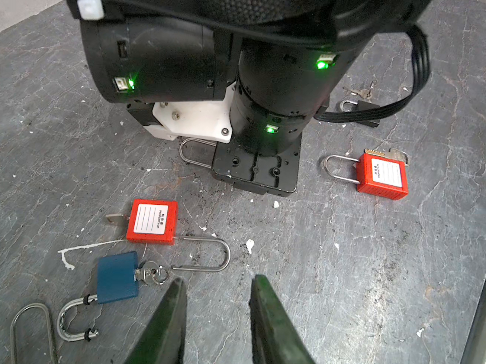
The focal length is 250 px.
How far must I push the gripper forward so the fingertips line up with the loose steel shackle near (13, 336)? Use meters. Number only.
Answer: 0.069
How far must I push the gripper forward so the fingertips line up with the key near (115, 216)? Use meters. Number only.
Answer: 0.147
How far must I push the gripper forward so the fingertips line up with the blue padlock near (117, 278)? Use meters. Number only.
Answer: 0.097
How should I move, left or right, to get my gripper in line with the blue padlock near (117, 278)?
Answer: left
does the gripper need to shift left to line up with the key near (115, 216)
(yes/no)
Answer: yes
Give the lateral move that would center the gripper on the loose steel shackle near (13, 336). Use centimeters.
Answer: left 17.8
